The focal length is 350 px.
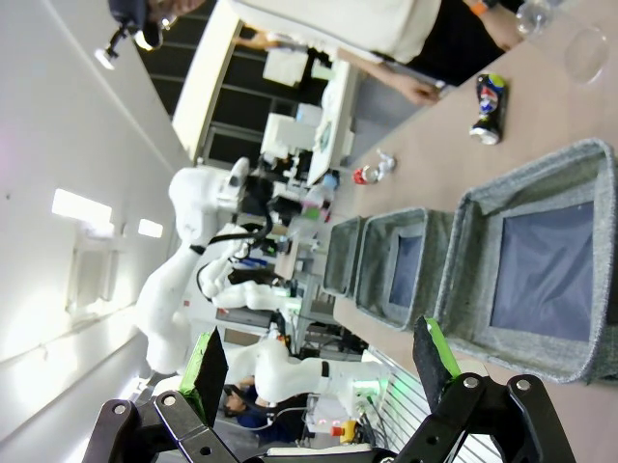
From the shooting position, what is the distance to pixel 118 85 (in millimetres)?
2574

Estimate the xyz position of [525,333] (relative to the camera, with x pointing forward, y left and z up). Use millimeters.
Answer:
(372, -271, -115)

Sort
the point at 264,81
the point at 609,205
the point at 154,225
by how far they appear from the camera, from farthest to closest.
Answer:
the point at 264,81
the point at 154,225
the point at 609,205

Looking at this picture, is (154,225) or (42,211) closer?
(42,211)

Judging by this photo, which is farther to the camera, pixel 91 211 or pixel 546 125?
pixel 91 211

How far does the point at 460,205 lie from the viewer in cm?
48.5

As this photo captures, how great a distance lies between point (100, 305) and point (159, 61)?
430.3 centimetres

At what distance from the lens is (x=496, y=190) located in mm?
413

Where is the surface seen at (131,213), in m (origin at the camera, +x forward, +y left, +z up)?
(3.667, 1.981, 0.305)

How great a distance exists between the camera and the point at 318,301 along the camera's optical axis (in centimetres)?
250.7

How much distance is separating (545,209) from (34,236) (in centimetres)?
258.7

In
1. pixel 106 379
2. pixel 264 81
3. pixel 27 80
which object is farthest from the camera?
pixel 264 81

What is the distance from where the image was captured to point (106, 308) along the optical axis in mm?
3284

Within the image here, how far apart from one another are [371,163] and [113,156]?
8.834ft

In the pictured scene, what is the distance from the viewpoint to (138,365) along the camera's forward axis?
4.496m

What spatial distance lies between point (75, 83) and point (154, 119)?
70.08 inches

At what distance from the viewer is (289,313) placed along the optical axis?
2.535 meters

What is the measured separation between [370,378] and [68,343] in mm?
2569

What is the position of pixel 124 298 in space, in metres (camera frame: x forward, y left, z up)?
(3.788, 2.172, -0.687)

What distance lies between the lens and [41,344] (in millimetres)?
2000

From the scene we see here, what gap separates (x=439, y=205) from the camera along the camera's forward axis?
26.54 inches

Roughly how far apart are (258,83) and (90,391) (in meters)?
5.367

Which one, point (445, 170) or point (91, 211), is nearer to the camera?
point (445, 170)
